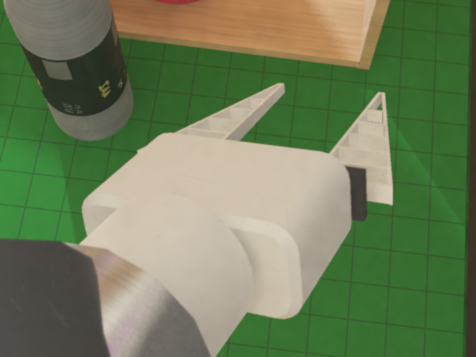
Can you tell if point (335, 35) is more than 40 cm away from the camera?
yes
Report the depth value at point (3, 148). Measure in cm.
59.4 cm
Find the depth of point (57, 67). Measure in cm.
49.8 cm
